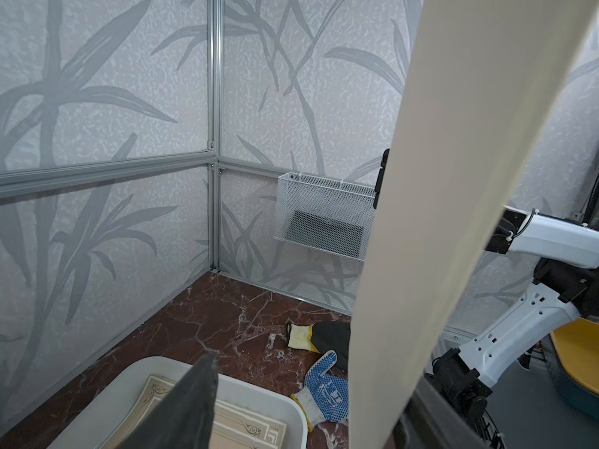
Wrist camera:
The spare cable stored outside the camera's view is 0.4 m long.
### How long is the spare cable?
The spare cable is 0.4 m long.

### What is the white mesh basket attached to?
the metal rail along the wall

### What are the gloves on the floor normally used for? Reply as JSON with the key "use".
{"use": "protecting the hands during work"}

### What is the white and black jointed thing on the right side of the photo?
a robot arm

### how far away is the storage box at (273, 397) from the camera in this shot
46.1 cm

